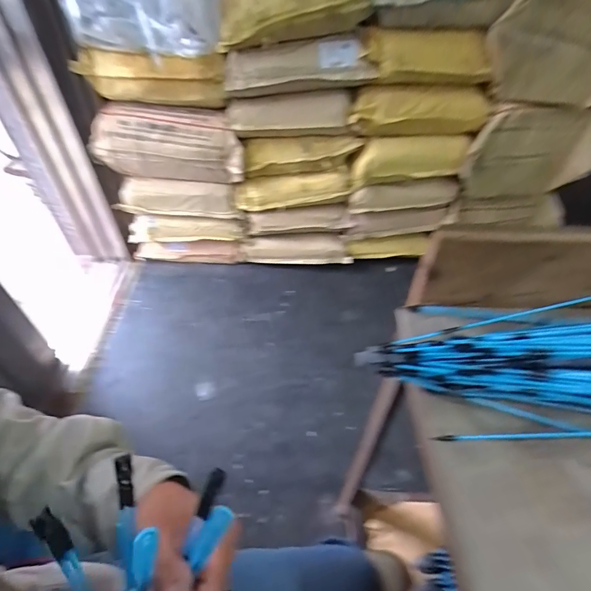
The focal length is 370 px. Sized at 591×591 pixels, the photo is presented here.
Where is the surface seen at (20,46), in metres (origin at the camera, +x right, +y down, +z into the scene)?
(-0.750, -0.678, 1.017)

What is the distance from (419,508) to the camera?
2.617 ft

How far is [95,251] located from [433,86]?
4.338ft

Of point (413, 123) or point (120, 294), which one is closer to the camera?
point (413, 123)

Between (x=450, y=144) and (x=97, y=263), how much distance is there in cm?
137.0

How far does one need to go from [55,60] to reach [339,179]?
2.900 feet

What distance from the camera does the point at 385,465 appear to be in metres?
1.005

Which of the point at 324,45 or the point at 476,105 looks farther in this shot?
the point at 476,105

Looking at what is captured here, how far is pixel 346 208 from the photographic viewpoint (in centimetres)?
134.8

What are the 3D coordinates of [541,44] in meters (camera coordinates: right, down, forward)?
(0.633, -0.645, 0.962)

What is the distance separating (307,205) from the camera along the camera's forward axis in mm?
1346

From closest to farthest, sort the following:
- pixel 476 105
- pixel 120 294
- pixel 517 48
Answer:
pixel 517 48 < pixel 476 105 < pixel 120 294

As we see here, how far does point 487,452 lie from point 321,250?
47.05 inches

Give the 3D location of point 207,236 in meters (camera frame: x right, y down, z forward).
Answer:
(-0.332, -0.225, 1.416)

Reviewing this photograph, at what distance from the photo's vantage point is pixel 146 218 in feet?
4.436

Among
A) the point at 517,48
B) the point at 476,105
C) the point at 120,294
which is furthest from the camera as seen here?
the point at 120,294

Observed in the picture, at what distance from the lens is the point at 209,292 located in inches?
56.47

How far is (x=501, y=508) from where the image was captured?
0.276 metres

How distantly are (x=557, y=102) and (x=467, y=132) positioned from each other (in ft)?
0.801

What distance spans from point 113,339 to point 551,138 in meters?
1.552

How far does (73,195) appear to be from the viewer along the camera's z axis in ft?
4.355

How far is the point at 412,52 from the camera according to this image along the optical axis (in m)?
1.020

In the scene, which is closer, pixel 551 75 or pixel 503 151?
pixel 551 75
